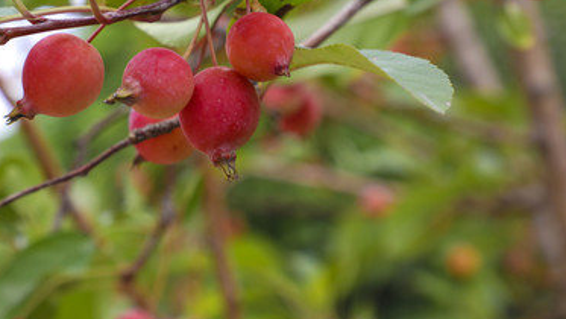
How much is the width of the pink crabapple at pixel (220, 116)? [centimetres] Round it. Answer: Around 2 cm across.
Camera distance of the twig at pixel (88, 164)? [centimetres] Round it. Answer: It's 28 cm away.
